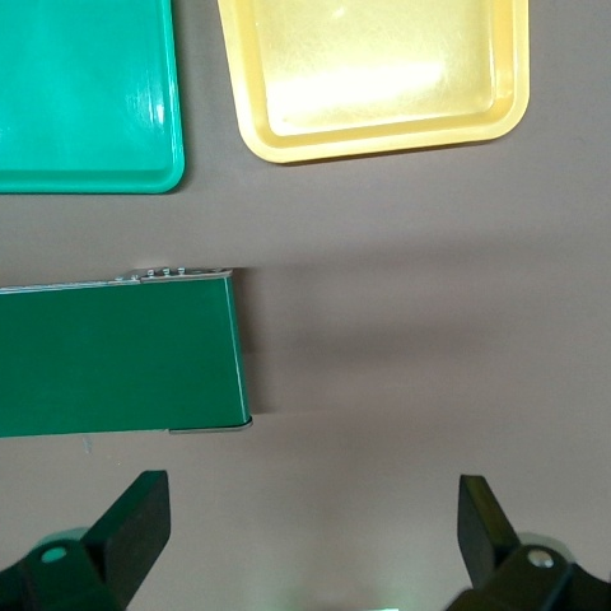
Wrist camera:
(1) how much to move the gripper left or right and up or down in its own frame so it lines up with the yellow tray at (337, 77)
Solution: Right: 0.2 cm / up: 24.1 cm.
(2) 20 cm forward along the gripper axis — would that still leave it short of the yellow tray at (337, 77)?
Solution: Yes.
